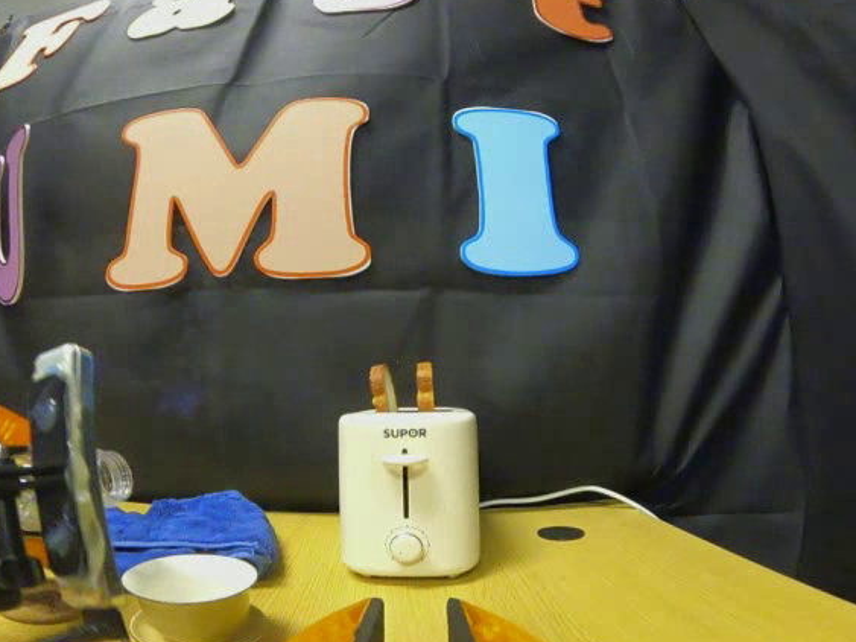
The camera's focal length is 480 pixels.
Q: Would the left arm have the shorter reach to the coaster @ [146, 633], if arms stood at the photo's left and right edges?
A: yes
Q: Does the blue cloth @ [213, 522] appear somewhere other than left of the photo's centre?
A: no
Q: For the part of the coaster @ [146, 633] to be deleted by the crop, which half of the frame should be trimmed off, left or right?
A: left
